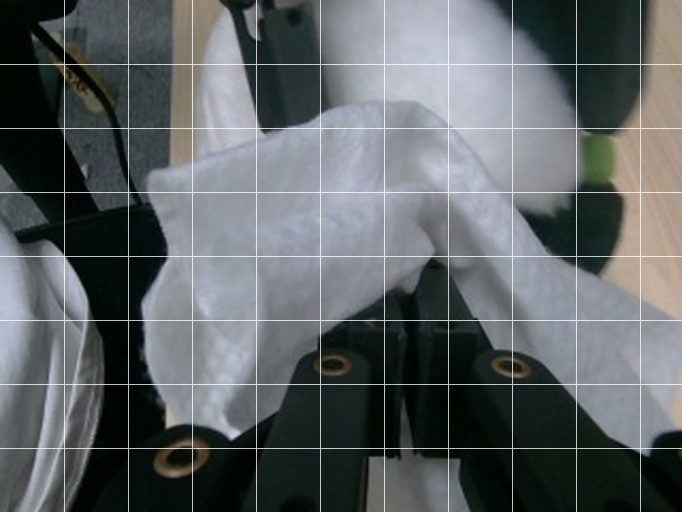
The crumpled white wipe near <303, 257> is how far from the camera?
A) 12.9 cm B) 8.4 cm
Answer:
B
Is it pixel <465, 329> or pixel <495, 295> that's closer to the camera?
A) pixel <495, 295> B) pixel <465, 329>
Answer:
B
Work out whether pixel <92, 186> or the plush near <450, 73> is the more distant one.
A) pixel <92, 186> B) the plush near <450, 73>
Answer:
A
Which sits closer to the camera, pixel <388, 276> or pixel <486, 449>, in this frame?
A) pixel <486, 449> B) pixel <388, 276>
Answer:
A
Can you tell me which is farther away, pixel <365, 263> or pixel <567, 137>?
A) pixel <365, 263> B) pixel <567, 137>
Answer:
B
